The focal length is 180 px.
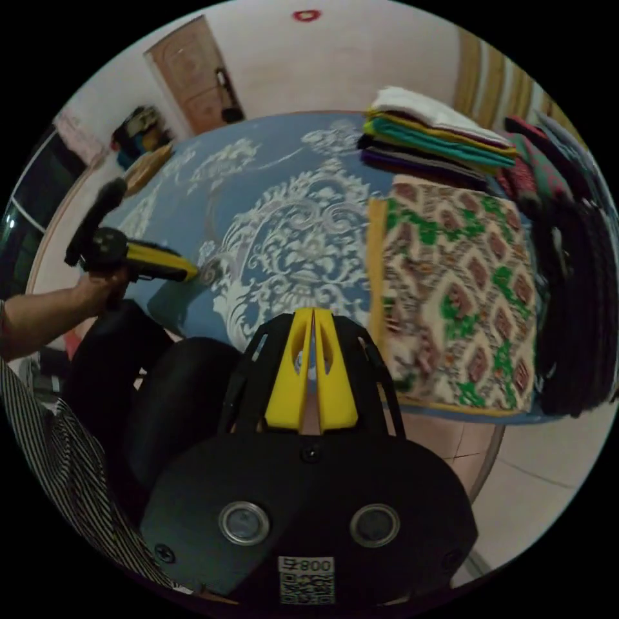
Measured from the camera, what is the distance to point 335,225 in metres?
0.398

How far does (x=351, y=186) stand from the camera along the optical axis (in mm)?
431

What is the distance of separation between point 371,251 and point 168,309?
519mm

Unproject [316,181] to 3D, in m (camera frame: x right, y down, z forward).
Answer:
(0.015, -0.394, 0.452)

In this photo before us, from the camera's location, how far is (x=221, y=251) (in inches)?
16.45

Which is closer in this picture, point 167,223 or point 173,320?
point 173,320

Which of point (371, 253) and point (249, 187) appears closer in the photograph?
point (371, 253)

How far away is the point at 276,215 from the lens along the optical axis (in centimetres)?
43.0

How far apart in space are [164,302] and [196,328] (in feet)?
0.521

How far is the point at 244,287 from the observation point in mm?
375

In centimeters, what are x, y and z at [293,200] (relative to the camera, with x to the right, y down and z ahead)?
(-5.2, -31.6, 44.0)

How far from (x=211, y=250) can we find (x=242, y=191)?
239 mm

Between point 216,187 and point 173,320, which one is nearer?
point 173,320

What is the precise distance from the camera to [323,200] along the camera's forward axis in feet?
1.399

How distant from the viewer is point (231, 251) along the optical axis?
412 millimetres

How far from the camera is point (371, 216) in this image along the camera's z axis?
38.4cm

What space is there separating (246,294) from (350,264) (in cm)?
22.7

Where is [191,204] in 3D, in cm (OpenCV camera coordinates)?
(-44.7, -41.0, 51.3)

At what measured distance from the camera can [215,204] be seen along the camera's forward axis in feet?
1.601

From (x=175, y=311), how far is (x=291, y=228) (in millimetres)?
360

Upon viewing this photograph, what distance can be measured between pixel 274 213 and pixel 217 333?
1.103ft
